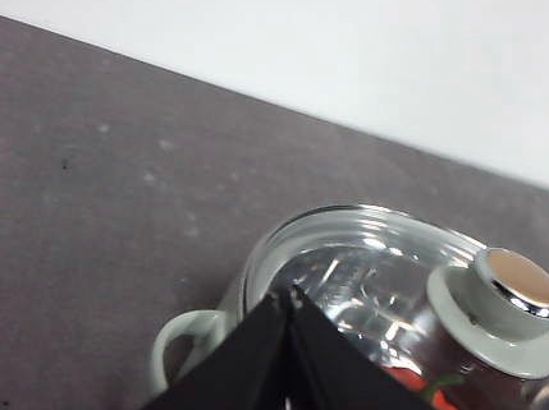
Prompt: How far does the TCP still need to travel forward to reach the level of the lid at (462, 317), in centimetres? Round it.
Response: Estimated 12 cm.

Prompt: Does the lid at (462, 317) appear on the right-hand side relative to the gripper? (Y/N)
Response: Y

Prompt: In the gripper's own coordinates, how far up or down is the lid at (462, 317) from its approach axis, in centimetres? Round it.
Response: Move the gripper 8 cm down.

